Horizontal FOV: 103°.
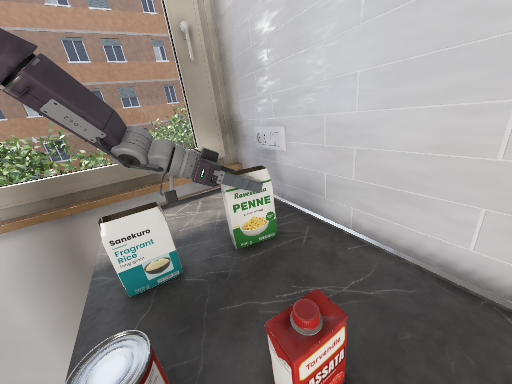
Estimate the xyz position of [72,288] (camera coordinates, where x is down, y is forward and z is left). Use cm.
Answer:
(37.9, 80.4, 72.0)

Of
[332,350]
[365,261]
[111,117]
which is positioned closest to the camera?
[332,350]

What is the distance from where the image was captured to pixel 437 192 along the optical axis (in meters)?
0.348

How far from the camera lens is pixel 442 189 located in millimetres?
341

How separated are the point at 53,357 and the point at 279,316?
1.179 meters

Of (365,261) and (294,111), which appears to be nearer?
(365,261)

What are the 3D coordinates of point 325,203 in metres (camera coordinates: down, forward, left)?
(0.033, 0.585, -0.199)

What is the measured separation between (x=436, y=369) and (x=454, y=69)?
398 millimetres

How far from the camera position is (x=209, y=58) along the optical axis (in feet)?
2.758

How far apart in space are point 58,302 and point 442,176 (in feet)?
4.093

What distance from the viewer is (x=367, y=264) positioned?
1.395ft

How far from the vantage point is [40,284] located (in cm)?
74.9

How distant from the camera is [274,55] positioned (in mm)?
587

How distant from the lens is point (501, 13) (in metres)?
0.242

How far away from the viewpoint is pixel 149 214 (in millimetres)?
404

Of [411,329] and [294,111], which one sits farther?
[294,111]

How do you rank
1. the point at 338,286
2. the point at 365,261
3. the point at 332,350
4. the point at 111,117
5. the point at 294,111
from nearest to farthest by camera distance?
the point at 332,350 → the point at 111,117 → the point at 338,286 → the point at 365,261 → the point at 294,111

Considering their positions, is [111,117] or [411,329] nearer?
[411,329]

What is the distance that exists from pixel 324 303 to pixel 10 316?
1.122m

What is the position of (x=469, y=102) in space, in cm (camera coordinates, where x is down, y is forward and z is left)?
(-12.5, 28.6, -29.8)

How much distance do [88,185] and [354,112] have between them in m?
0.874

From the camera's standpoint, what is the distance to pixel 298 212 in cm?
66.9

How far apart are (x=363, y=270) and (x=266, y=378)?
26.3 cm
